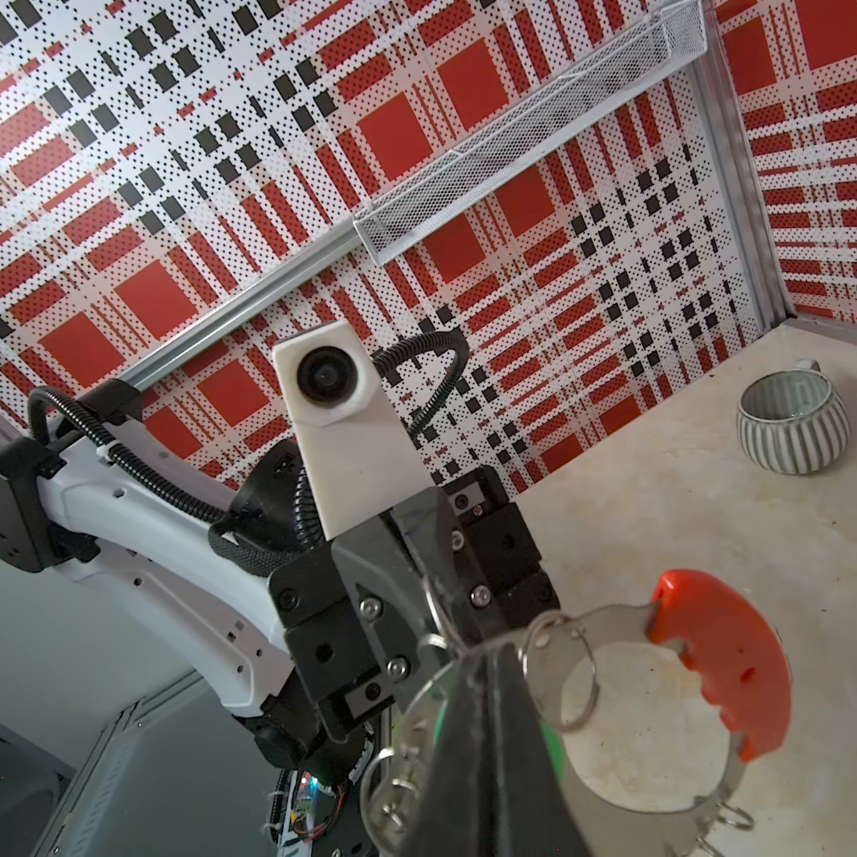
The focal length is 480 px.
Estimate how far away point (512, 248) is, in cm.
68.4
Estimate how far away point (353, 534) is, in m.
0.17
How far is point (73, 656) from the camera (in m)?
0.79
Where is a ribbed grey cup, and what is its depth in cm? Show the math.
Location: (772, 426)
Edge pixels: (770, 375), (813, 471)
Apparent size = sqrt((813 - 770)^2 + (471 - 375)^2) = 105 px
Actual size: about 10.7 cm
Distance = focal length * actual size / apparent size = 480 * 10.7 / 105 = 48.9 cm
